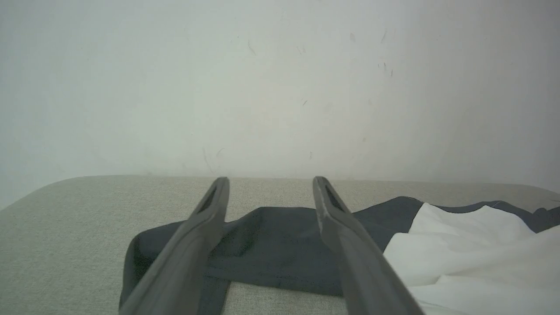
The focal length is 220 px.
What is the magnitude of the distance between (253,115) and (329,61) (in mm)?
196

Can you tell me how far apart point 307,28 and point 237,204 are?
34.6cm

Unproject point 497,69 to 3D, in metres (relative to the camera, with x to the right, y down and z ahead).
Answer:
(0.497, -0.188, 0.459)

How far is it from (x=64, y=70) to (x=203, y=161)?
0.33 m

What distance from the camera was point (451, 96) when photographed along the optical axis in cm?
48.5

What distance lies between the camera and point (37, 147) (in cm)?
49.0

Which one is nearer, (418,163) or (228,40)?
(228,40)

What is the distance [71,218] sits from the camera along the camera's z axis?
0.28 meters

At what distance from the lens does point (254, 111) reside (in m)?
0.48

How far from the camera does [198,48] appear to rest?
1.366 ft

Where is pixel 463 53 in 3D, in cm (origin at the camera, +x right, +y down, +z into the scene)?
(39.7, -21.3, 44.1)

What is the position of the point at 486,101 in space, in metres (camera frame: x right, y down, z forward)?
(0.501, -0.123, 0.494)

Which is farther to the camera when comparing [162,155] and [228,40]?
[162,155]

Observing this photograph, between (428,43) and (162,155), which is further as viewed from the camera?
(162,155)

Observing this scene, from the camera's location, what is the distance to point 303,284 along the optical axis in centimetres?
19.6

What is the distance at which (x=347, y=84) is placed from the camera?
1.519ft

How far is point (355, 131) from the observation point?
1.690 ft

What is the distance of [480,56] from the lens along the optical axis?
17.52 inches

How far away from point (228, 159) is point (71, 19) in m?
0.40

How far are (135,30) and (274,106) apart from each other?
302 mm

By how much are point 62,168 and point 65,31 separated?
327 millimetres
